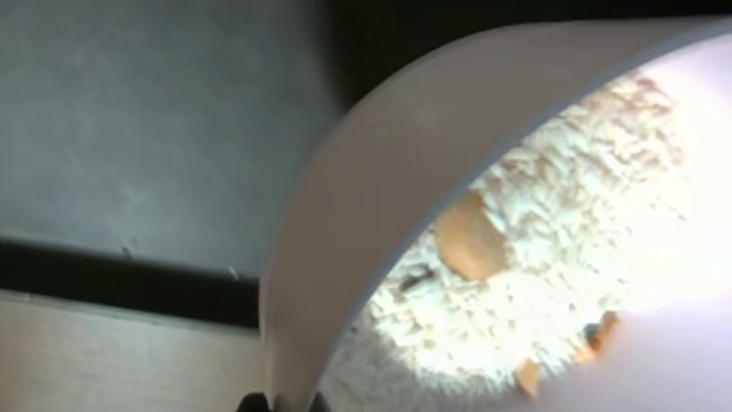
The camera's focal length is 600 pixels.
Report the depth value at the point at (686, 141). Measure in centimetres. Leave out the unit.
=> 13.3
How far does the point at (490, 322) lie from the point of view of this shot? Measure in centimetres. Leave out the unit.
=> 15.0
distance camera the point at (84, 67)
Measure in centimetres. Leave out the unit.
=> 15.7
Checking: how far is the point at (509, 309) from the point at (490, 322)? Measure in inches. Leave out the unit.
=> 0.2
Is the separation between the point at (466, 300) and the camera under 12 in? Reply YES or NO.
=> YES
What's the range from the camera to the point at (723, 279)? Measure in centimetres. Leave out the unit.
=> 14.8
